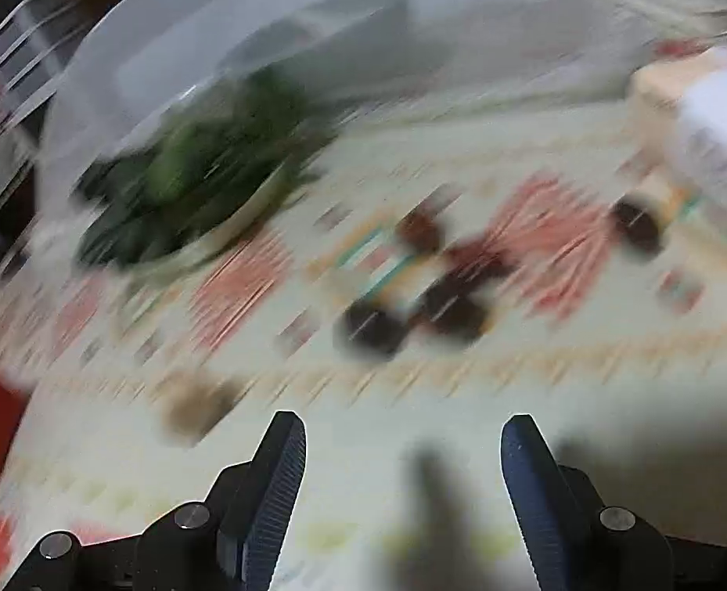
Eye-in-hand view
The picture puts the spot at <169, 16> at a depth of 43.3 centimetres.
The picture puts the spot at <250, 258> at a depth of 30.4 centimetres.
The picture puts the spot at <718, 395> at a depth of 13.9 centimetres.
